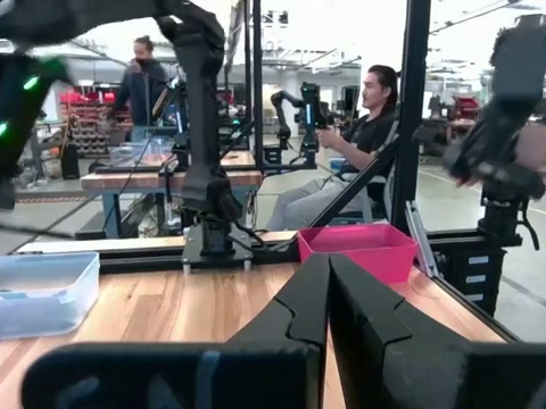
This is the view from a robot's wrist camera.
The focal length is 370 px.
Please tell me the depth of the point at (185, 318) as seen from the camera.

~52.4cm.

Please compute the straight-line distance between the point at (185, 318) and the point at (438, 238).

~54.0cm.

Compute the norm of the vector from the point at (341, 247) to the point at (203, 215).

~26.4cm.

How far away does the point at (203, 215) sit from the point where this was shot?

~68.5cm.

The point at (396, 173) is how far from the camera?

~69.9cm.

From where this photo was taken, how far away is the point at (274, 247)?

~71.0cm.

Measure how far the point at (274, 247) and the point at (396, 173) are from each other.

~27.5cm.

